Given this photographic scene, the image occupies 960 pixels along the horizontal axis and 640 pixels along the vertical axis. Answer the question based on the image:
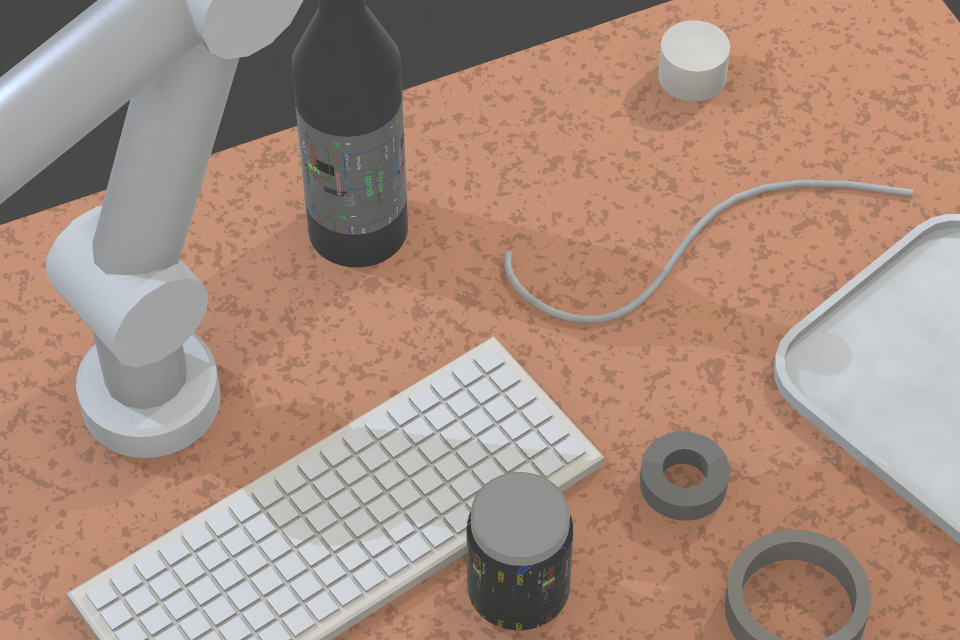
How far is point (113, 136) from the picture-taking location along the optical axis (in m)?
2.758

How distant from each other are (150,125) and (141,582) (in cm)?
32.1

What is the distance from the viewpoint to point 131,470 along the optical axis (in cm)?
161.3

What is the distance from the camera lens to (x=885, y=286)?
170.3 cm

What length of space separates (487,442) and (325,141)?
24.0 centimetres

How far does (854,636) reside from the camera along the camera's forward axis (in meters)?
1.507

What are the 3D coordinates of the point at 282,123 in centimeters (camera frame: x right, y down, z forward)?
(-23.9, -23.8, 276.9)

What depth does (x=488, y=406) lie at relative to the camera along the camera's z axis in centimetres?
162.4

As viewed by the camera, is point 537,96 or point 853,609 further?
point 537,96

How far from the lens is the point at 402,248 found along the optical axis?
1729 mm

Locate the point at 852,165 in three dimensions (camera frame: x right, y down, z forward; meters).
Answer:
(0.289, -0.120, 1.776)

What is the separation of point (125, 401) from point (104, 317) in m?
0.120

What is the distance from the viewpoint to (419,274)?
1.714 meters

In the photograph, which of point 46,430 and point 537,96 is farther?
point 537,96

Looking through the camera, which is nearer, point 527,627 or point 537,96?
point 527,627

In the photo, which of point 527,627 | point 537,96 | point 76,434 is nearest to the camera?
point 527,627

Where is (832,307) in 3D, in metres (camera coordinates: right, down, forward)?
(0.259, -0.009, 1.684)

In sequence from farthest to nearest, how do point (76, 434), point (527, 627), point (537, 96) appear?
point (537, 96)
point (76, 434)
point (527, 627)

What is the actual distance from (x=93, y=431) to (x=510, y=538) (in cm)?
33.5

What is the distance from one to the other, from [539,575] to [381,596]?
0.404ft

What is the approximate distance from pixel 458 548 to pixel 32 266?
1.340 feet

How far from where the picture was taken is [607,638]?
1.534 metres

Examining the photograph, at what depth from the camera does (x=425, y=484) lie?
1585mm
